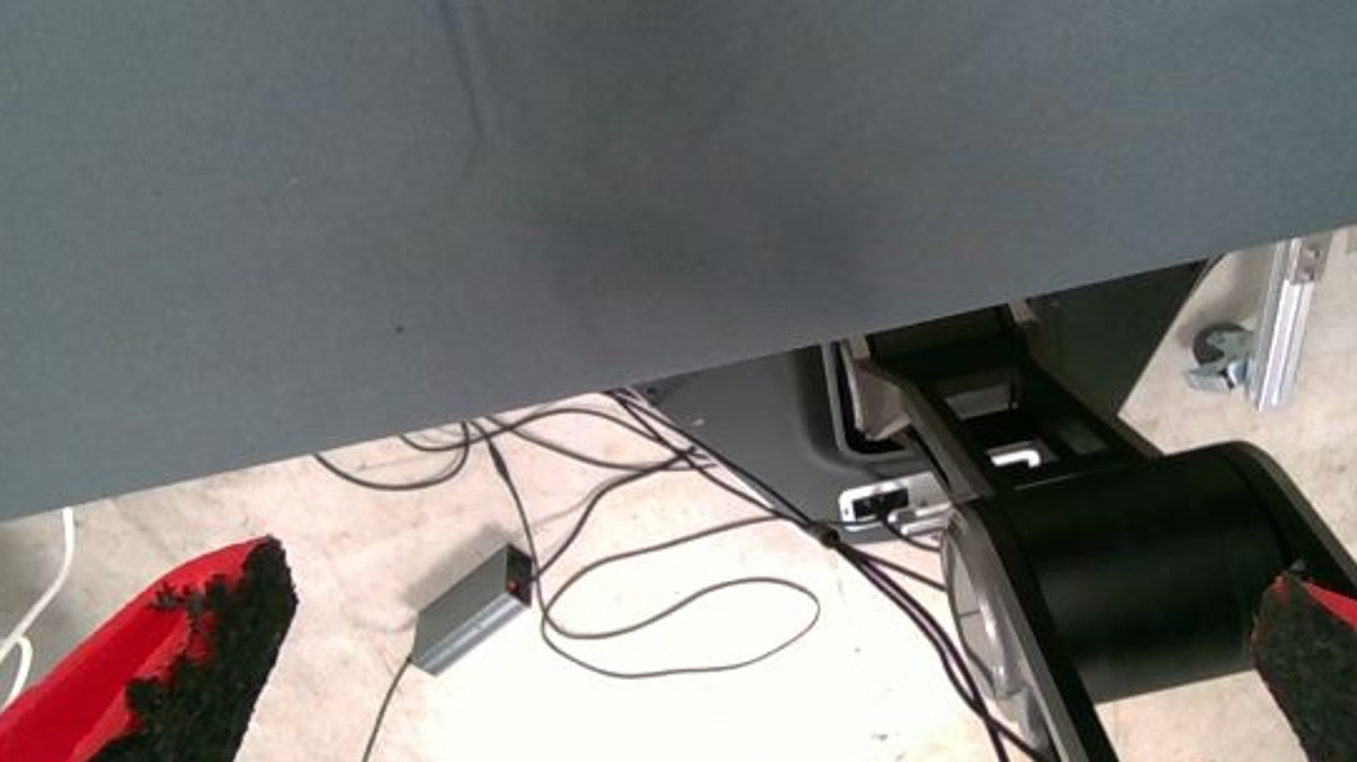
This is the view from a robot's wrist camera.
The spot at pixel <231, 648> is 146 millimetres above the tabletop.
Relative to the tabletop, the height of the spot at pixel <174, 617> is 149 millimetres.
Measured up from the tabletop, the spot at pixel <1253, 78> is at 0 millimetres.
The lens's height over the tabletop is 206 millimetres.
